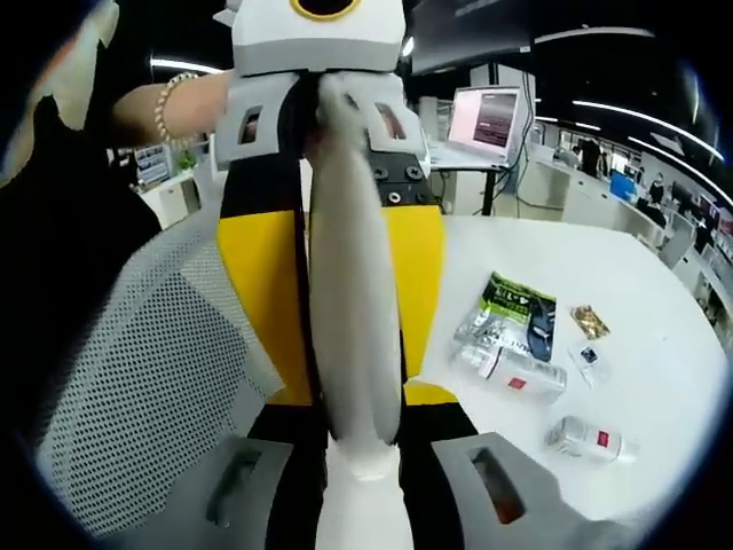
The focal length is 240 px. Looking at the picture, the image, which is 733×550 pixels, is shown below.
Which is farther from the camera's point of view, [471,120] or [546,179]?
[546,179]

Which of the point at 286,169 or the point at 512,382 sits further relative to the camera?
the point at 512,382

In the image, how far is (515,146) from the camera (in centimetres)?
48.9

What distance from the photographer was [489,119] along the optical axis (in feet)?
1.756

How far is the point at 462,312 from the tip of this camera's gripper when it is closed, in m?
0.195

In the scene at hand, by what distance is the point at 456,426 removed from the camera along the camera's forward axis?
6.6 centimetres

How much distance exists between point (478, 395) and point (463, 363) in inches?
1.59

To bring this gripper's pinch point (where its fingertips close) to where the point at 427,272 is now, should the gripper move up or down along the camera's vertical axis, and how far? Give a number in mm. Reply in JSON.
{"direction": "up", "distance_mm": 57}

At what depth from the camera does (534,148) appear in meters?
2.496

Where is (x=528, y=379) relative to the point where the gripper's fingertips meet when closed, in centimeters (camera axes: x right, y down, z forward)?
(14.0, 3.9, 4.1)

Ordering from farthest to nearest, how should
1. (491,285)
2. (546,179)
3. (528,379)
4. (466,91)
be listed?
1. (546,179)
2. (466,91)
3. (491,285)
4. (528,379)

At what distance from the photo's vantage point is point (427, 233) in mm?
66

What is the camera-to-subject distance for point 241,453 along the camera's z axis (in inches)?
1.93

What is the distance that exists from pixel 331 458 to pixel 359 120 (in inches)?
8.56

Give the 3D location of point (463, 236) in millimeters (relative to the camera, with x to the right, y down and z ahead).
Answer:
(206, -82, 463)

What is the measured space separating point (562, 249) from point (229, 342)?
0.633 m

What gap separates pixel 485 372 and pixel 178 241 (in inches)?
11.90

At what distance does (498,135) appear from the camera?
1.692 ft

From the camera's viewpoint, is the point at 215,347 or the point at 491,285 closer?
the point at 215,347

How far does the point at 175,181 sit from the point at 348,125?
3.413m

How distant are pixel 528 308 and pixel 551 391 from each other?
14.1 cm

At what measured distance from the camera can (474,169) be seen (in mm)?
523

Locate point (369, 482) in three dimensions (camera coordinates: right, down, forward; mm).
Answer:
(5, 157, 135)

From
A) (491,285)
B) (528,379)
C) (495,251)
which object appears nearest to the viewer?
(528,379)

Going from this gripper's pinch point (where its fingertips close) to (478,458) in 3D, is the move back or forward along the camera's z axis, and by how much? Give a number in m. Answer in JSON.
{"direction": "back", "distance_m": 0.076}

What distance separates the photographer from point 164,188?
1994 mm

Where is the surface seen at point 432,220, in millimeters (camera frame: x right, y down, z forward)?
(20, -16, 67)
